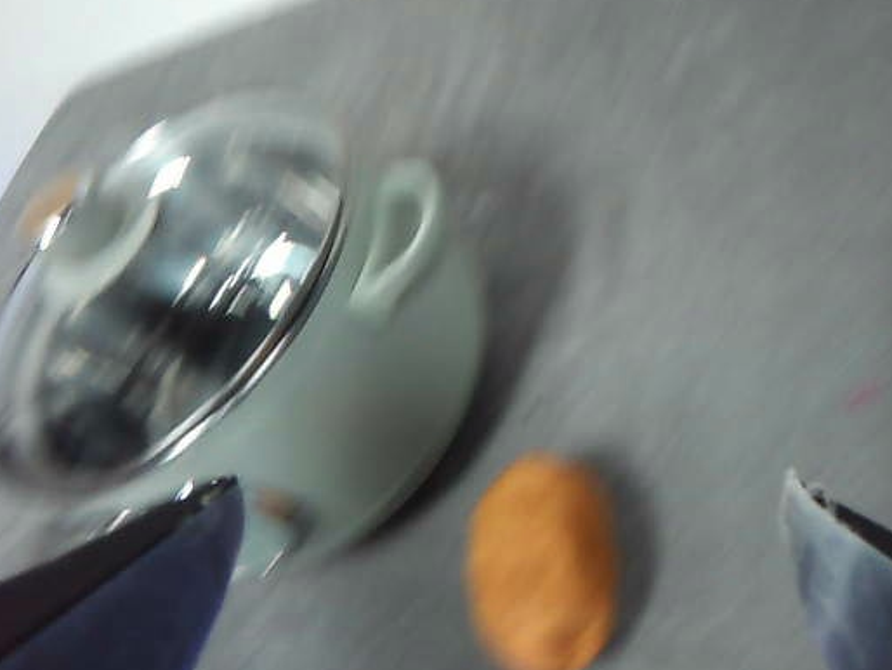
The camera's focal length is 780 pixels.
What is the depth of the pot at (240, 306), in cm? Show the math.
Real size ≈ 25.7 cm
Edges: (21, 272), (470, 392)
Size in the image = √((470 - 21)² + (392 - 272)²) = 465 px
Distance from the camera = focal length × real size / size in the image = 780 × 25.7 / 465 = 43.1 cm
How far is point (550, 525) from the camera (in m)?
0.32
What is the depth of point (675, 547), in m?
0.34
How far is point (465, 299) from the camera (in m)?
0.40
